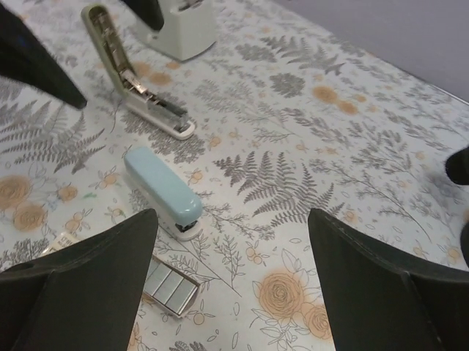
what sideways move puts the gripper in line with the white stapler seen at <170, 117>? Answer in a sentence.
Lining my fingers up with the white stapler seen at <170, 117> takes a sideways move of 77 millimeters to the left.
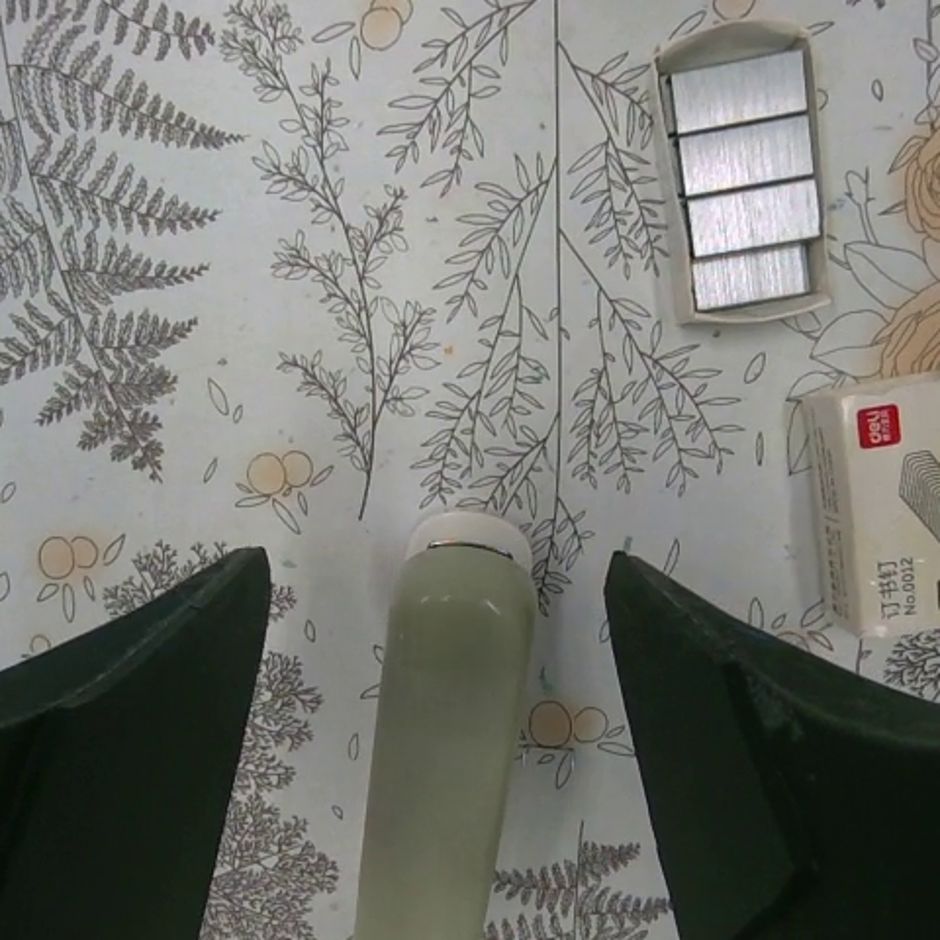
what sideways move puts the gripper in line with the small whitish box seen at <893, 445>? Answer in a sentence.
Lining my fingers up with the small whitish box seen at <893, 445> takes a sideways move of 95 millimeters to the right.
